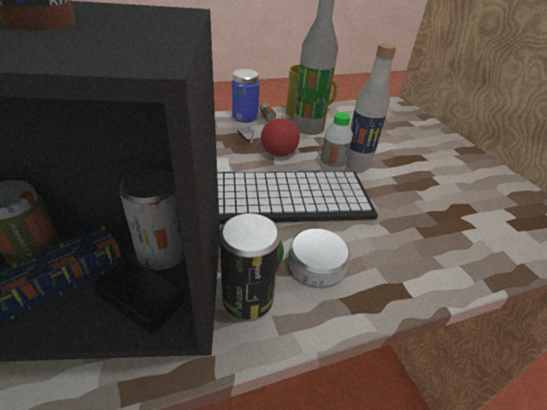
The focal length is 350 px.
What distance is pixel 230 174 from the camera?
2.080 ft

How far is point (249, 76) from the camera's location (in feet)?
2.54

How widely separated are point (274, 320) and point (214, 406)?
86.4 cm

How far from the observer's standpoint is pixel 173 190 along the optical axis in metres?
0.40

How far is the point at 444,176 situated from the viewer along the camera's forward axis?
70.9cm

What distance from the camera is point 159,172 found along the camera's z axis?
422mm

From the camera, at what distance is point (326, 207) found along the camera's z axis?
58.5cm

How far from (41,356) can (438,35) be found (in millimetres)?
1018

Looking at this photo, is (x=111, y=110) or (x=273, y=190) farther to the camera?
(x=273, y=190)

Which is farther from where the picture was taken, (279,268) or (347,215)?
(347,215)

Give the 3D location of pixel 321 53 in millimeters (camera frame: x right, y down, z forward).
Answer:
(96, -303, 693)

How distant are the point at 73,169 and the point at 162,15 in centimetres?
24.1

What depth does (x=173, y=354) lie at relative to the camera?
0.38 metres

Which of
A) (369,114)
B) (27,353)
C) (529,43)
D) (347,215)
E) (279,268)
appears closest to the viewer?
(27,353)

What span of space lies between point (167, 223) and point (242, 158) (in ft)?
1.07

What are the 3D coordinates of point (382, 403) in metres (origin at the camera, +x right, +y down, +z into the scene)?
(0.360, 0.657, 1.147)

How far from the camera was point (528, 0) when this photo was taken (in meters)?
0.66
